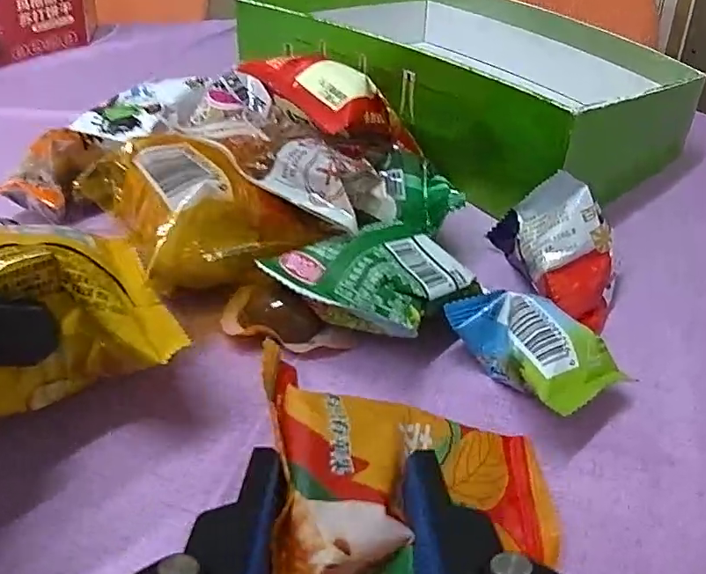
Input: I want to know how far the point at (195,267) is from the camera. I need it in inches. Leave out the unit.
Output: 7.0
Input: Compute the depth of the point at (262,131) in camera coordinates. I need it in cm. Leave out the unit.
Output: 26.3
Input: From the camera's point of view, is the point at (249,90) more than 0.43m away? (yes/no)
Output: No
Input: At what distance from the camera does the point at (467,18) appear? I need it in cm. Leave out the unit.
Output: 44.6
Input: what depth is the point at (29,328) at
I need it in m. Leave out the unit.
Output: 0.127
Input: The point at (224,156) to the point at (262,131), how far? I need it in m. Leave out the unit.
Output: 0.072
